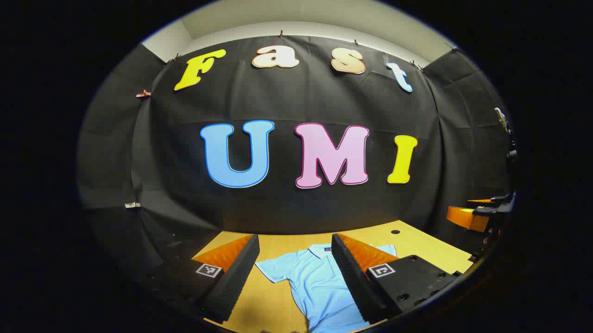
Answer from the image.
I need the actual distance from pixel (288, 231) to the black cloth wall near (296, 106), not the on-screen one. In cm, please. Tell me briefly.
The straight-line distance between pixel (288, 231) and the black cloth wall near (296, 106) is 68.1 cm.
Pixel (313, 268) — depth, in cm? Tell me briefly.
In this image, the depth of pixel (313, 268) is roughly 41.8 cm.
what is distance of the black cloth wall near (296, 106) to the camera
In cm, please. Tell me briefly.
Along the camera's viewing axis, the black cloth wall near (296, 106) is 58.9 cm out.
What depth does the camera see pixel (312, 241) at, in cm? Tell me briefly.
From where the picture was taken, pixel (312, 241) is about 63.5 cm away.
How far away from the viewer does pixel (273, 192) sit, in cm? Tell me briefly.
Pixel (273, 192) is at a depth of 64.4 cm.
